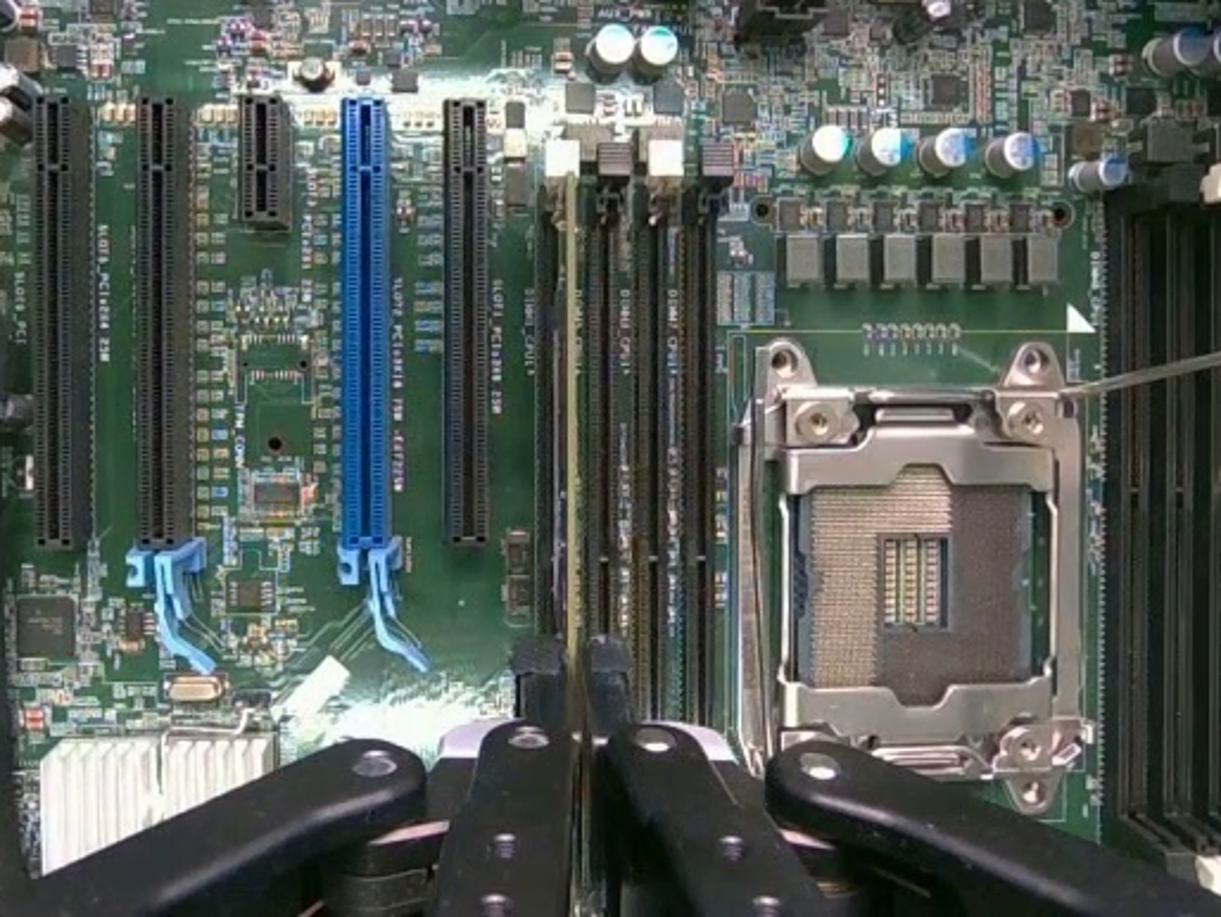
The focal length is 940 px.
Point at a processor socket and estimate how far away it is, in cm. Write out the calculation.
Location: (908, 519)
Endpoints: (737, 576), (1079, 576)
Apparent size = 1079 - 737 = 342 px
Physical size ≈ 7.6 cm
Distance = focal length × physical size / apparent size = 940 × 7.6 / 342 = 20.9 cm
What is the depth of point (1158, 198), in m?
0.190
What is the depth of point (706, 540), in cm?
19.8
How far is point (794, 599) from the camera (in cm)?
19.8
